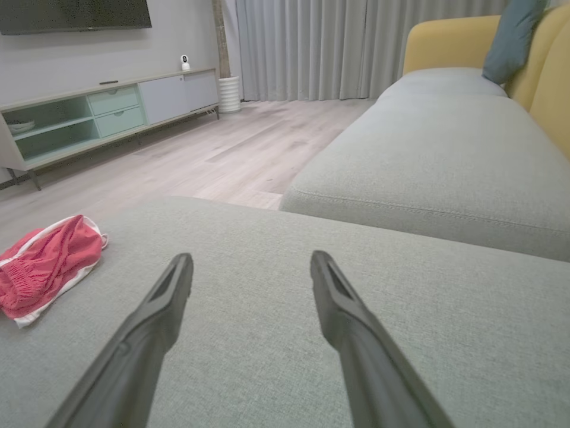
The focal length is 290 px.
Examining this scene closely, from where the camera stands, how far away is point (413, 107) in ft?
3.69

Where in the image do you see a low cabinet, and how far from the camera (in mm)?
(104, 113), 2008 mm

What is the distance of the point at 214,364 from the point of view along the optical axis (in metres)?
0.22

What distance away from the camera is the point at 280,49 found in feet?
12.25

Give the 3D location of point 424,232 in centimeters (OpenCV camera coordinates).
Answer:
(23.5, 3.3, 52.9)

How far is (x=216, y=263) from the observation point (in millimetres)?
339

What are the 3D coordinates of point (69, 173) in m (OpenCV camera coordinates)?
(-1.520, -0.291, 1.904)

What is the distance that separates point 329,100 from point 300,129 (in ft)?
4.80

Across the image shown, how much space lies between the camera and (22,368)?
0.736ft

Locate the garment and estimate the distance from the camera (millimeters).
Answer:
(24, 270), 288 millimeters

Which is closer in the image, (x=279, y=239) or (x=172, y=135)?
(x=279, y=239)

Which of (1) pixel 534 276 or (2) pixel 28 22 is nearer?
(1) pixel 534 276

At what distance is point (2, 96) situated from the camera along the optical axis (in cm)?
166.3

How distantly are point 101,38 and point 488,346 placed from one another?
2974 millimetres

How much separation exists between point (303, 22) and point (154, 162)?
2.60 metres

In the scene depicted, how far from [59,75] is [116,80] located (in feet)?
1.52

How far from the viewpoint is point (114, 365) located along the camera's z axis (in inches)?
2.23

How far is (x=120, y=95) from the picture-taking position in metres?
2.09

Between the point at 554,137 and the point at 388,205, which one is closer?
the point at 388,205
